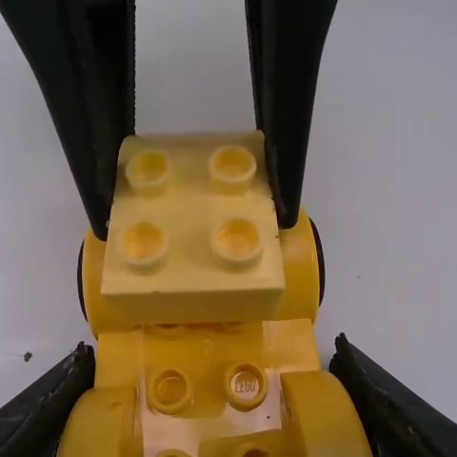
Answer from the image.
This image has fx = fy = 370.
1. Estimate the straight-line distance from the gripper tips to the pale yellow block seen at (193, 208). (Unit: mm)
44 millimetres from the fingertips.
